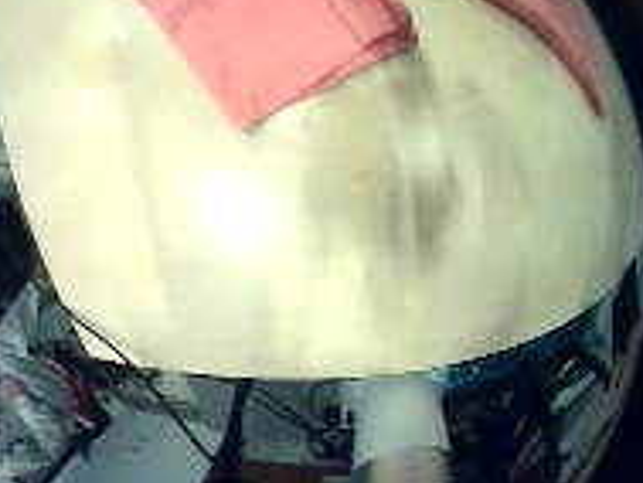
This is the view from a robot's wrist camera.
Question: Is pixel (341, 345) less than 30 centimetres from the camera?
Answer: Yes

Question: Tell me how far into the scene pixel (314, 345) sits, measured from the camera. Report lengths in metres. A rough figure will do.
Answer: About 0.24 metres.

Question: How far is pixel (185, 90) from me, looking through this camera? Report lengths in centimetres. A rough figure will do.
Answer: 16 centimetres, roughly.

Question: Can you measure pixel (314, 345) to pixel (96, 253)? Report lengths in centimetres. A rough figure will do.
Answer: Straight line: 25 centimetres.

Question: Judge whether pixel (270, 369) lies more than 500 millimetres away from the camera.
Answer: No

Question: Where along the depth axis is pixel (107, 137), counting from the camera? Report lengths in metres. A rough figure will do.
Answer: Roughly 0.16 metres.

